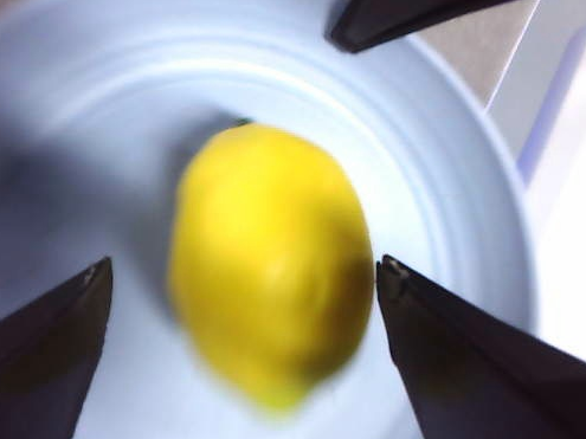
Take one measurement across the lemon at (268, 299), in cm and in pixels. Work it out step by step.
Real size ≈ 7.5 cm
Endpoints: (257, 402), (287, 132)
Size in pixels = √((287 - 257)² + (402 - 132)²) = 272 px
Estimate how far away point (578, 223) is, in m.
0.283
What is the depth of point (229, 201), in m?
0.145
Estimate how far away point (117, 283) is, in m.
0.204
